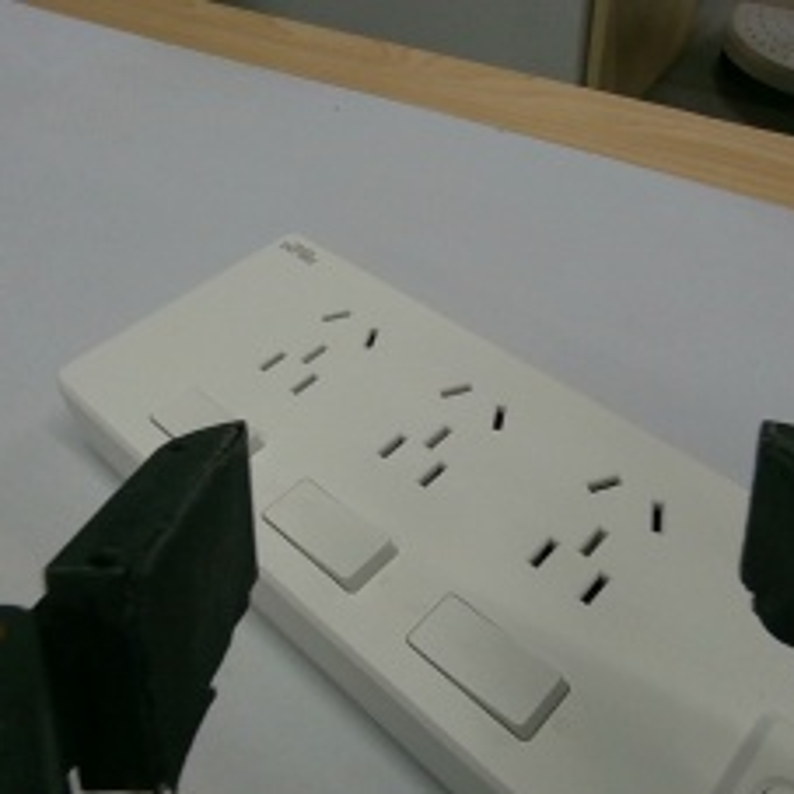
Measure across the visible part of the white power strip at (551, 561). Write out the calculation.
Real span: about 8.6 cm
Edge pixels: (393, 730), (661, 445)
Apparent span = sqrt((661 - 393)^2 + (730 - 445)^2) = 391 px
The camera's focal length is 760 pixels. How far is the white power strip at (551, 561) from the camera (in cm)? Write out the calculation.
Distance = focal length * real span / apparent span = 760 * 8.6 / 391 = 16.7 cm
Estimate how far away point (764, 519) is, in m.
0.094
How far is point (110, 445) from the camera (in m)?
0.195
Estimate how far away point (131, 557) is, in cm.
6.6
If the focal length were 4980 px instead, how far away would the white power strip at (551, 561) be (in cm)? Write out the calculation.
Distance = focal length * real span / apparent span = 4980 * 8.6 / 391 = 109.5 cm
